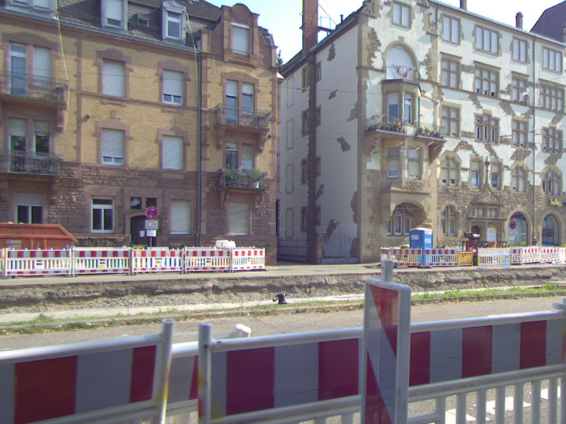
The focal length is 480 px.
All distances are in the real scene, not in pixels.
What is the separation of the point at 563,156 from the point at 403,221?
1912 centimetres

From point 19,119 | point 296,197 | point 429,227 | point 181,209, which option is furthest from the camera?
point 296,197

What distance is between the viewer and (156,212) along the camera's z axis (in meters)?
24.7

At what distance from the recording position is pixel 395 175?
3205 cm

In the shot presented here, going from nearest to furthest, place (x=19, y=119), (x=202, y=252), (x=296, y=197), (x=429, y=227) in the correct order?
1. (x=202, y=252)
2. (x=19, y=119)
3. (x=429, y=227)
4. (x=296, y=197)

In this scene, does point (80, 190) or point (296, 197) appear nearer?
point (80, 190)

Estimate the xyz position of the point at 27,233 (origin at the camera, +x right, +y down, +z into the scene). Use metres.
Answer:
(-10.03, 0.87, 20.77)

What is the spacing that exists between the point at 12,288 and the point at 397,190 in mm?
23486

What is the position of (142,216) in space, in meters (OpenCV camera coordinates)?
(-6.64, 0.27, 24.28)

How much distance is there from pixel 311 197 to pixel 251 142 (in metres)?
10.0

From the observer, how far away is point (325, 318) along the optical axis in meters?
8.04

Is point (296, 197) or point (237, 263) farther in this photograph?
point (296, 197)

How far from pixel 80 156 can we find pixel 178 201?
511cm

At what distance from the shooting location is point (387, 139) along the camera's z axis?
106 feet

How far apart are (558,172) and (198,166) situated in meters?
31.9

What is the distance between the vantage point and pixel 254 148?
95.9 ft

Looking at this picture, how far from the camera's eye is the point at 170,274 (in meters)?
18.9

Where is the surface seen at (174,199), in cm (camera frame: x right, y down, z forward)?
(-587, -63, 2775)

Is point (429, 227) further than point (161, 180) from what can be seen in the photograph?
Yes

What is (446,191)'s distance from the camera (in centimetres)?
3525

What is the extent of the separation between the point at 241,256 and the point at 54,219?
910 centimetres

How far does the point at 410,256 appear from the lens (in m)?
26.4

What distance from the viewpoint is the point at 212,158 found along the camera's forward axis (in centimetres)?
2826
